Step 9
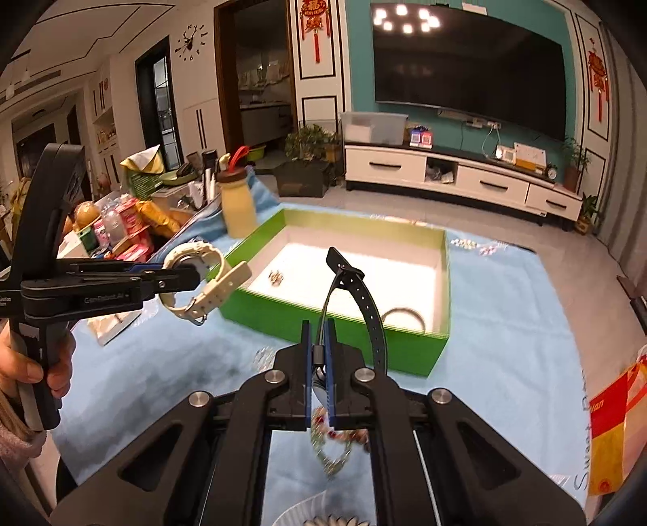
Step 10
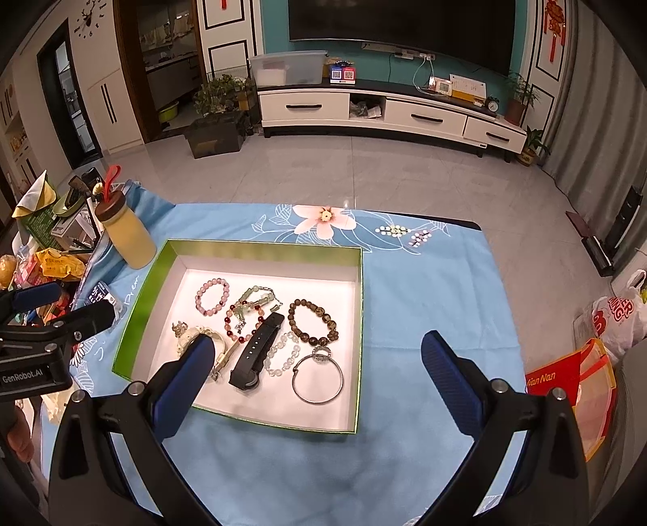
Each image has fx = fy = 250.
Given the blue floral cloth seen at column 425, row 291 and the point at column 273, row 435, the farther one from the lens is the blue floral cloth seen at column 425, row 291.
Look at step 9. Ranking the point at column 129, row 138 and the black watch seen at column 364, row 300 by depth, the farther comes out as the point at column 129, row 138.
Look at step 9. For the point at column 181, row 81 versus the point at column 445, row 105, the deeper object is the point at column 181, row 81.
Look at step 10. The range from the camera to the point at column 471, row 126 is 132.1cm.
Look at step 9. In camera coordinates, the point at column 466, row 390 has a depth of 20.8cm.
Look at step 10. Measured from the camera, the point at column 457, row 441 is 20.4cm away.
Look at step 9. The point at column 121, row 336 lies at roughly 28.4cm from the camera.
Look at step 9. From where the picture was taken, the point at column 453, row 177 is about 157.3cm away.
